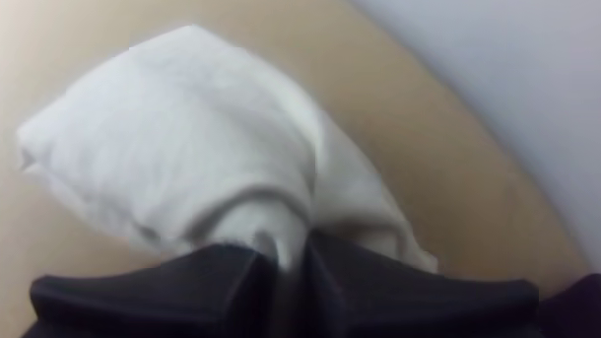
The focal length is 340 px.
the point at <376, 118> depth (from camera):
27.4 centimetres
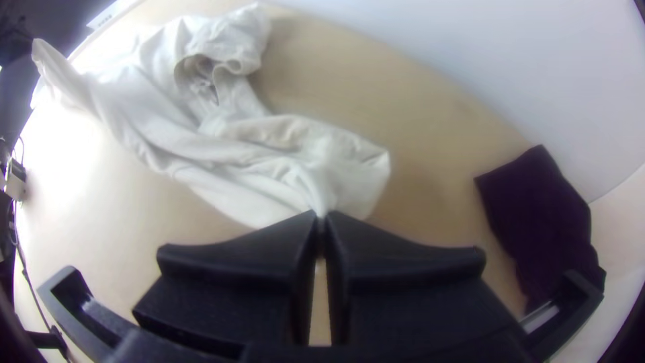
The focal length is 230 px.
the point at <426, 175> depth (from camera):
23.8 centimetres
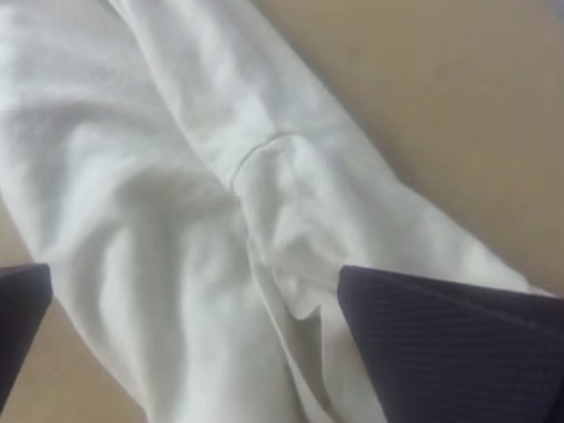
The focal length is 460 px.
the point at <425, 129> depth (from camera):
21.5 centimetres
